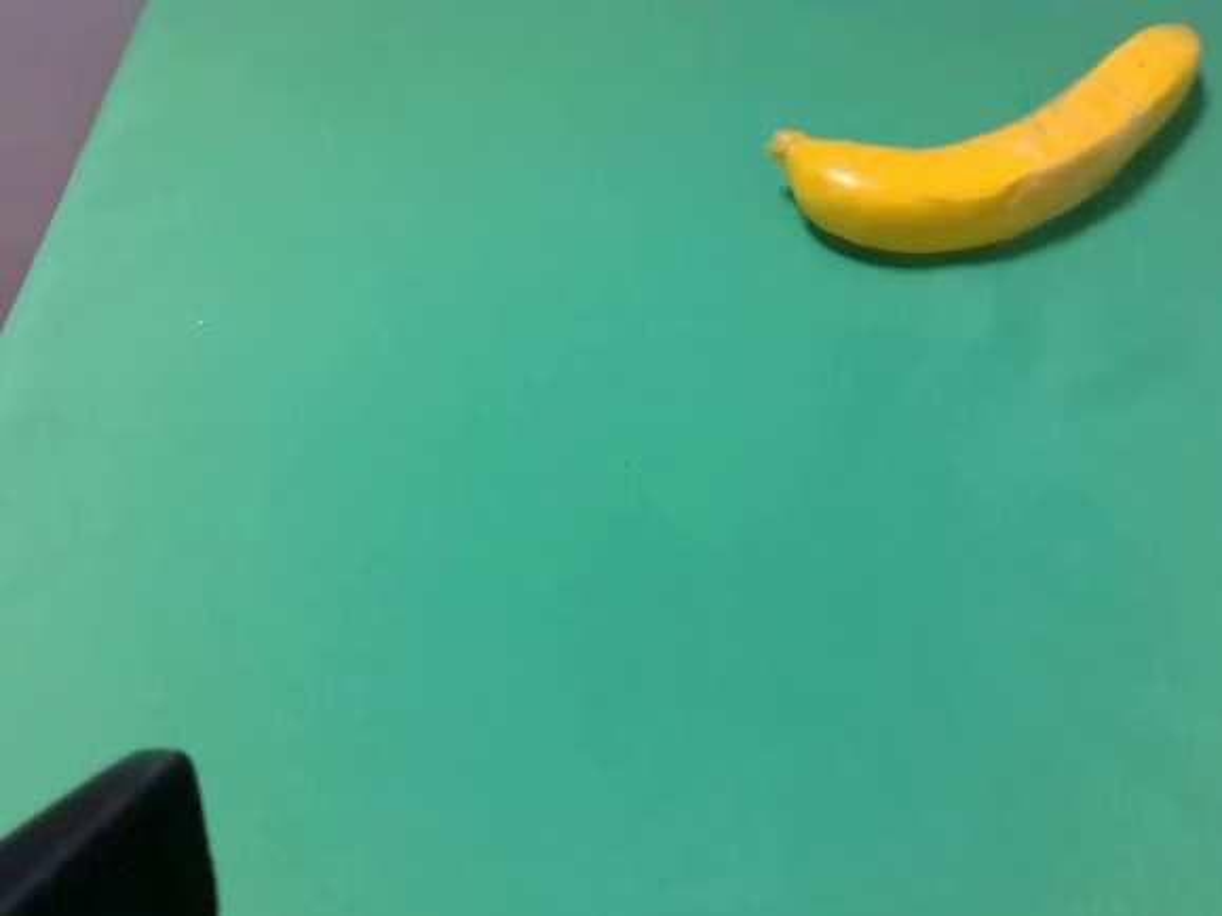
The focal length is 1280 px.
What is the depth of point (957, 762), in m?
0.369
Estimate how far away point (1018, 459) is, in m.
0.425
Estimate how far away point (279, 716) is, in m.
0.376
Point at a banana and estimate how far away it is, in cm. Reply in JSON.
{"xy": [967, 195], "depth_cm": 44.8}
